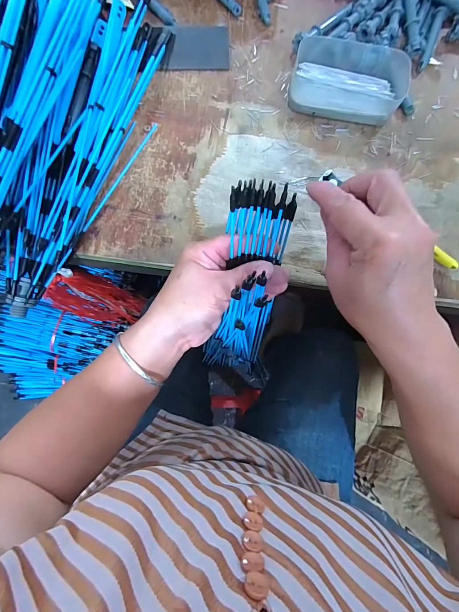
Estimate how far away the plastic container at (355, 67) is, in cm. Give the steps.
Endpoints: (292, 72), (408, 93)
Physical size ≈ 13.2 cm
Apparent size = √((408 - 292)² + (93 - 72)²) = 118 px
Focal length ≈ 310 px
Depth = focal length × physical size / apparent size = 310 × 13.2 / 118 = 34.7 cm
